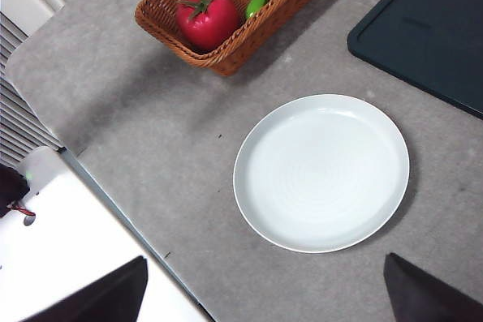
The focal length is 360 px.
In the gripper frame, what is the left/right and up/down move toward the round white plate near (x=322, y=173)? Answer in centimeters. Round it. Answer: Aligning the claw with the round white plate near (x=322, y=173) in gripper coordinates takes 6cm to the right and 7cm down.
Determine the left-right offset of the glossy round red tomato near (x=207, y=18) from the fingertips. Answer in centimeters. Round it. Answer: Maybe 8cm to the left.
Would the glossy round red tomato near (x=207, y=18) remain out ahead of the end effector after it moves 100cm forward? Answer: no
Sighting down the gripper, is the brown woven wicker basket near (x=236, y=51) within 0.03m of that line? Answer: no
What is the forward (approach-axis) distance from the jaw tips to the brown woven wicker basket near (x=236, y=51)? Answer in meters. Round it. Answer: Around 0.39m forward.
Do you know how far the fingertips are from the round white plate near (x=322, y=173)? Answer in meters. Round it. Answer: Around 0.28m to the round white plate near (x=322, y=173).
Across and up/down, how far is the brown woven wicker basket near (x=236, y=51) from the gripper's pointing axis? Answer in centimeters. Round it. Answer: The gripper should go 4cm to the left and 5cm up.
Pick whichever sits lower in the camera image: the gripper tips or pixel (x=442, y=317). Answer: In the camera image, pixel (x=442, y=317) appears lower than the gripper tips.
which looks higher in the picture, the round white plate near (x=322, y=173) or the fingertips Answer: In the picture, the round white plate near (x=322, y=173) appears higher than the fingertips.
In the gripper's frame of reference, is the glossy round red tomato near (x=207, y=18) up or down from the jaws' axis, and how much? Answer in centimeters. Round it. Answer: The gripper's vertical error to the glossy round red tomato near (x=207, y=18), expressed in its own frame, is 9cm up.
